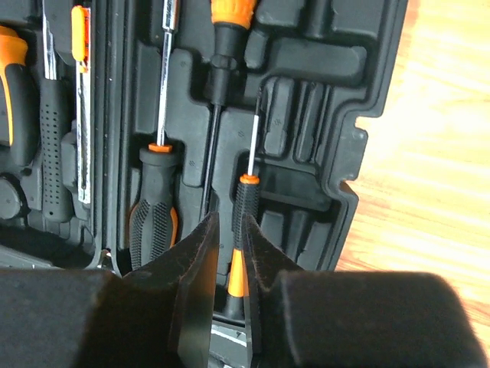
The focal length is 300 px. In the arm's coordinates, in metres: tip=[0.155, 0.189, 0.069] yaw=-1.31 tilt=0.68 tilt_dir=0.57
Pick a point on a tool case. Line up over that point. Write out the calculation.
Tool case: at (320, 55)
Where the gripper would land: (242, 205)
Offset right in the image ~ 0.040 m
Offset up in the image ~ 0.085 m
Image right, in the arm's axes = (cos(yaw), sin(yaw)) = (cos(-1.31), sin(-1.31)) = (0.258, -0.966)
Image up, in the arm's axes = (-sin(yaw), cos(yaw)) = (0.966, 0.258)
Move = offset right * image right + offset up * image up = 0.040 * (0.258, -0.966) + 0.085 * (0.966, 0.258) = (0.092, -0.017) m
Goal = tip + move = (0.155, 0.189) + (0.092, -0.017) = (0.247, 0.172) m
Length of the move = sqrt(0.092**2 + (-0.017)**2) = 0.094 m
Lined up before moving (within 0.02 m)? 0.094 >= 0.02, so no
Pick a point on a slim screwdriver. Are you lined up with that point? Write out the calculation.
Slim screwdriver: at (154, 221)
Where the gripper would land: (242, 205)
Offset right in the image ~ -0.056 m
Offset up in the image ~ -0.014 m
Image right, in the arm's axes = (cos(yaw), sin(yaw)) = (cos(-1.31), sin(-1.31)) = (0.258, -0.966)
Image up, in the arm's axes = (-sin(yaw), cos(yaw)) = (0.966, 0.258)
Move = offset right * image right + offset up * image up = -0.056 * (0.258, -0.966) + (-0.014) * (0.966, 0.258) = (-0.028, 0.050) m
Goal = tip + move = (0.155, 0.189) + (-0.028, 0.050) = (0.127, 0.239) m
Length of the move = sqrt((-0.028)**2 + 0.050**2) = 0.057 m
Lined up (within 0.02 m)? 0.057 >= 0.02, so no
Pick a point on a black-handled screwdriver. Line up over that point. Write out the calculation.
Black-handled screwdriver: at (55, 103)
Where the gripper would land: (242, 205)
Offset right in the image ~ -0.133 m
Offset up in the image ~ 0.060 m
Image right, in the arm's axes = (cos(yaw), sin(yaw)) = (cos(-1.31), sin(-1.31)) = (0.258, -0.966)
Image up, in the arm's axes = (-sin(yaw), cos(yaw)) = (0.966, 0.258)
Move = offset right * image right + offset up * image up = -0.133 * (0.258, -0.966) + 0.060 * (0.966, 0.258) = (0.024, 0.144) m
Goal = tip + move = (0.155, 0.189) + (0.024, 0.144) = (0.179, 0.333) m
Length of the move = sqrt(0.024**2 + 0.144**2) = 0.146 m
Lined up before moving (within 0.02 m)? 0.146 >= 0.02, so no
